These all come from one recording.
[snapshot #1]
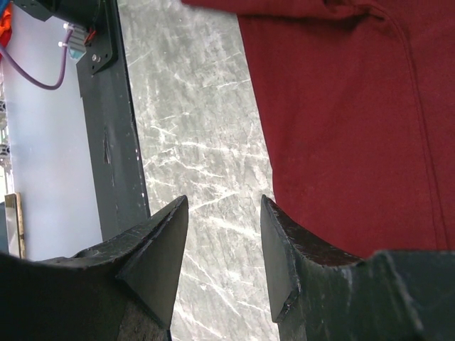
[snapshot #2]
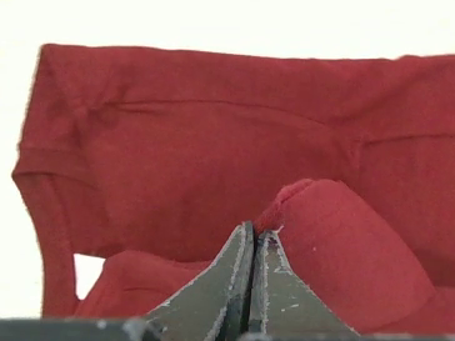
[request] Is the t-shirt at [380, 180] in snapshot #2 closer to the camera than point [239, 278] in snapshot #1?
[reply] No
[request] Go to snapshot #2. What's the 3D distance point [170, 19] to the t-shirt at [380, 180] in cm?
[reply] 22
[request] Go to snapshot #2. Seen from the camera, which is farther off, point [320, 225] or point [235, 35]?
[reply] point [235, 35]
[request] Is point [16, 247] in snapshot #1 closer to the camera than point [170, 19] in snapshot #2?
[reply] No
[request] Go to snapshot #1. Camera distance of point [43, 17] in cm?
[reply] 40
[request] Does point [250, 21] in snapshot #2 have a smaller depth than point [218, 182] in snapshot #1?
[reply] No
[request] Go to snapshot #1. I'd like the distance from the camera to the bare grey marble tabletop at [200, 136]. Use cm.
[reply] 33
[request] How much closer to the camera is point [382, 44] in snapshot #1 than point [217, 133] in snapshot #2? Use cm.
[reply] 18
